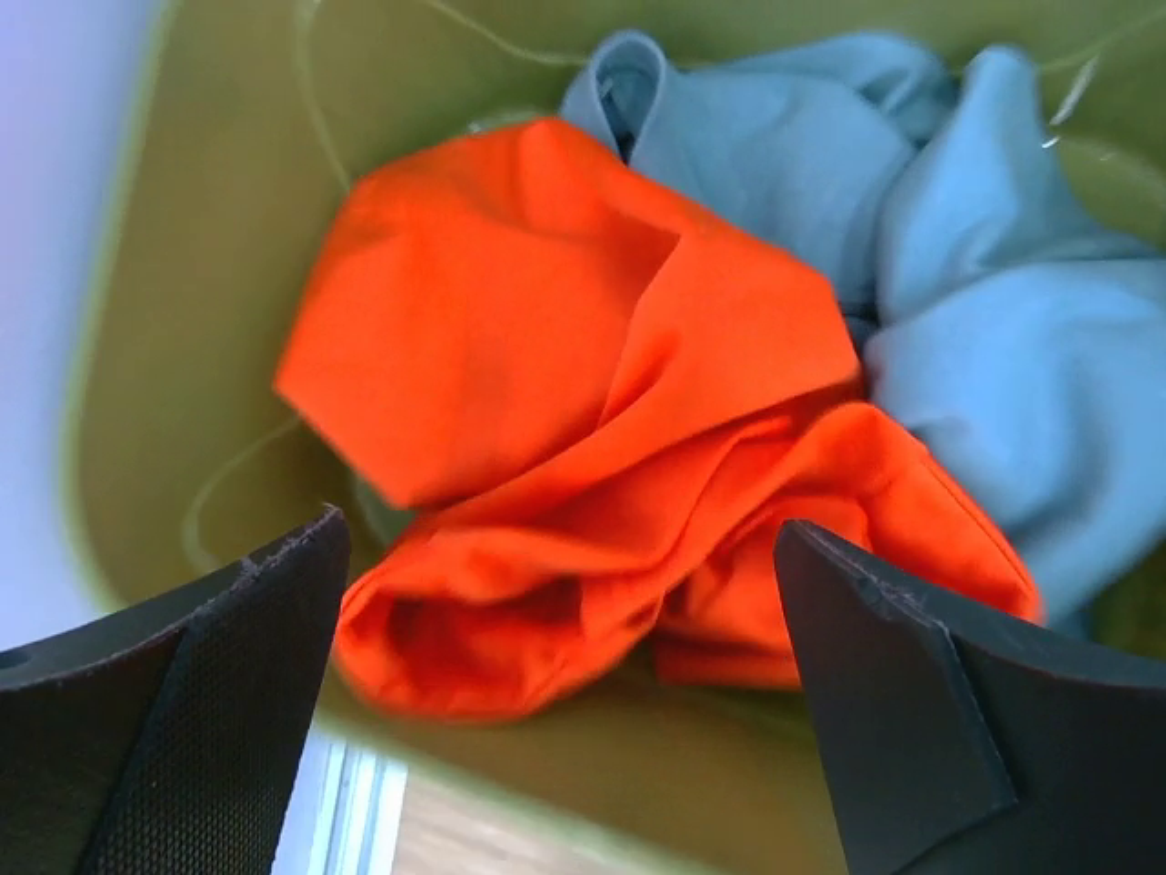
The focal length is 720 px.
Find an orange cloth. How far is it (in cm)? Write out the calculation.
Location: (456, 372)
Opposite edges: (578, 132), (699, 681)
Apparent span = sqrt((699 - 578)^2 + (681 - 132)^2) = 562 px
Real span: about 20.8 cm
Depth = focal length * real span / apparent span = 720 * 20.8 / 562 = 26.6 cm
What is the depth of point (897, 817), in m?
0.097
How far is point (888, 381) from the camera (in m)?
0.217
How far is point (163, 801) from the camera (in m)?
0.082
